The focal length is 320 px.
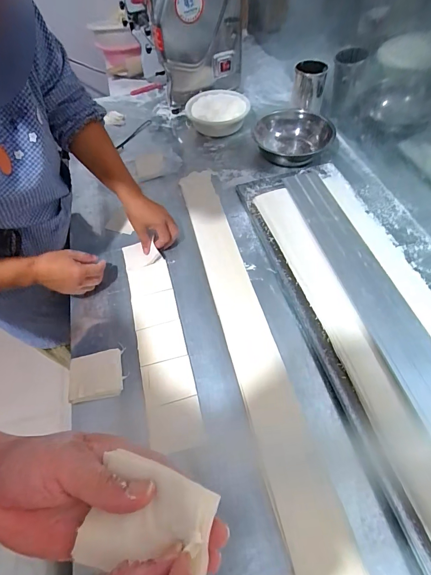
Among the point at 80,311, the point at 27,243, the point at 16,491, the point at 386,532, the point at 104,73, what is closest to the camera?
the point at 16,491

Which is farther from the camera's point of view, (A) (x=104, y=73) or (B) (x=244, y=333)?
(A) (x=104, y=73)

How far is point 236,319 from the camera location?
0.624m

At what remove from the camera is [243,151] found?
0.973 meters

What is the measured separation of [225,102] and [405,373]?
962 millimetres

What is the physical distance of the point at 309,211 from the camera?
0.740 metres

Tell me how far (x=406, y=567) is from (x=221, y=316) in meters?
0.446

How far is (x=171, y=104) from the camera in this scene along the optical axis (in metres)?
1.080

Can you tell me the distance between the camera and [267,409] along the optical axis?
0.527 m

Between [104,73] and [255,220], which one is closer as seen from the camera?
[255,220]

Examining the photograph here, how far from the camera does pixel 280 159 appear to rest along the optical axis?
0.896 metres

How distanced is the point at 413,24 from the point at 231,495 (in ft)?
5.188

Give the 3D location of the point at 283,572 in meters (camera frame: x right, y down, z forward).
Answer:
(0.089, 0.372, 0.419)

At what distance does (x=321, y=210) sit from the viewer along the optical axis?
2.403 ft

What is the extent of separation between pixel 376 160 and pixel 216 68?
0.591 m

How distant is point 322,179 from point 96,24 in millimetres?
1046

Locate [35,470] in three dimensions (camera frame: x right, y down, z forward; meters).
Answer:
(-0.126, 0.128, 0.225)

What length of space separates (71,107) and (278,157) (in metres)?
0.531

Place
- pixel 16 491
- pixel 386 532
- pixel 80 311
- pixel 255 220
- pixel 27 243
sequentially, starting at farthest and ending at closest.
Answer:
pixel 255 220
pixel 80 311
pixel 27 243
pixel 386 532
pixel 16 491

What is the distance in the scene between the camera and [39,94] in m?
0.564

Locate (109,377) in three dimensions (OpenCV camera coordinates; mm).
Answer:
(-186, 157, 563)

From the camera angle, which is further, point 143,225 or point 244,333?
point 143,225

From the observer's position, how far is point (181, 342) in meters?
0.607
